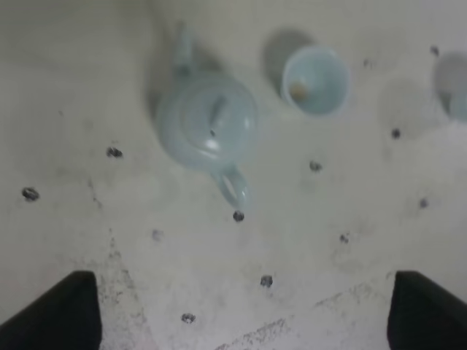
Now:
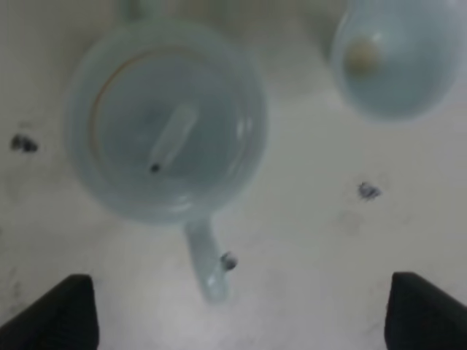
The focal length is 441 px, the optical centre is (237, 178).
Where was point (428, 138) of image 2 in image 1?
[342, 134]
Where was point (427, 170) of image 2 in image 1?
[345, 153]
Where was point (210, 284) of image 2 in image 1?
[240, 199]
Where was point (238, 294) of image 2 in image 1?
[246, 239]
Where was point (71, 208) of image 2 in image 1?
[143, 190]
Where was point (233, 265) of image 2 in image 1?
[242, 217]
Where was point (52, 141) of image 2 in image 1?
[131, 150]
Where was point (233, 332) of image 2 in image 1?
[245, 266]
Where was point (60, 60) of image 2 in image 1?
[134, 103]
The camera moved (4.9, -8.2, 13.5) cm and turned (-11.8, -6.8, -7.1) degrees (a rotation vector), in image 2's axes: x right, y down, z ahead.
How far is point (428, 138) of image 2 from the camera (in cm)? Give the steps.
Match in image 1: (342, 134)
Lens distortion: small
Corrected for the turn = (342, 134) rotated by (11.8, 6.8, 7.1) degrees = (416, 54)
Parallax in y = 54 − 138 = -84 px
Pixels from centre = 54 − 178 = -124 px
Depth = (focal length × move down − pixels from centre × move ahead) ÷ parallax = (441 × (-8.2) − (-124) × 13.5) ÷ (-84) = (-3616.2 − (-1674)) ÷ (-84) = -1942.2 ÷ (-84) = 23.1 cm
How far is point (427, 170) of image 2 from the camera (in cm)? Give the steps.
Match in image 1: (345, 153)
Lens distortion: small
Corrected for the turn = (345, 153) rotated by (11.8, 6.8, 7.1) degrees = (415, 75)
Parallax in y = 75 − 170 = -95 px
Pixels from centre = 75 − 178 = -103 px
Depth = (focal length × move down − pixels from centre × move ahead) ÷ parallax = (441 × (-8.2) − (-103) × 13.5) ÷ (-95) = (-3616.2 − (-1390.5)) ÷ (-95) = -2225.7 ÷ (-95) = 23.4 cm
